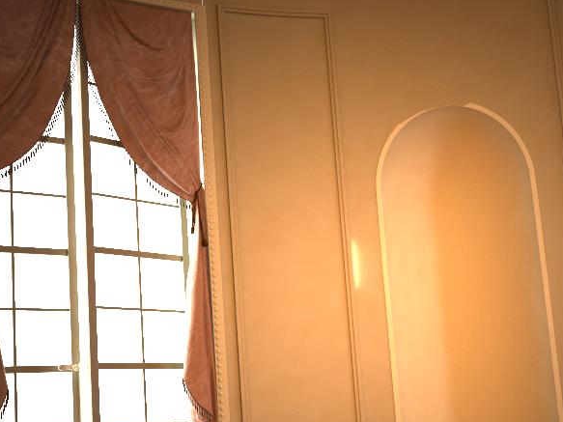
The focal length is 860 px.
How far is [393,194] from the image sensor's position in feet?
17.8

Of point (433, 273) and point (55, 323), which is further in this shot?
point (433, 273)

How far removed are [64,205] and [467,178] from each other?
251 cm

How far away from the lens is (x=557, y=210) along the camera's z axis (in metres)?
4.97

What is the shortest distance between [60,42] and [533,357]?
3221 mm

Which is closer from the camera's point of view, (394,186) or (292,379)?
(292,379)

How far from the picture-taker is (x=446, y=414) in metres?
5.20

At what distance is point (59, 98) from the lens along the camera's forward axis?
4715mm

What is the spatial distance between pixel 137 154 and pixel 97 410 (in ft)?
4.64

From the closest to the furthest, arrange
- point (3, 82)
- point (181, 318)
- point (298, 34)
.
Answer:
point (3, 82), point (181, 318), point (298, 34)

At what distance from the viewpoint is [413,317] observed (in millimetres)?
5286

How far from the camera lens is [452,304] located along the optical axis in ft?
17.7

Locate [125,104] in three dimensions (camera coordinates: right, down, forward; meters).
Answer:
(-0.85, -0.57, 4.84)

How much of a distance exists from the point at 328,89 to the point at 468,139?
0.96 meters

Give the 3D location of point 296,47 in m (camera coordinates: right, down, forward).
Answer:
(0.10, -0.98, 5.32)

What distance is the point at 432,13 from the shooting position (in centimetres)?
542

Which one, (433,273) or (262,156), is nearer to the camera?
(262,156)

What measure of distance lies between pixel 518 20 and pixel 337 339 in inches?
89.0

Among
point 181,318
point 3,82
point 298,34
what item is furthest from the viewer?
point 298,34

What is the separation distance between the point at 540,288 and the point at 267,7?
236cm

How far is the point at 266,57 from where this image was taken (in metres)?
5.27

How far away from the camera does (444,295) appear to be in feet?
17.7

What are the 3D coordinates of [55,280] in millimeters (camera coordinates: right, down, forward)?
(-1189, 373, 4628)
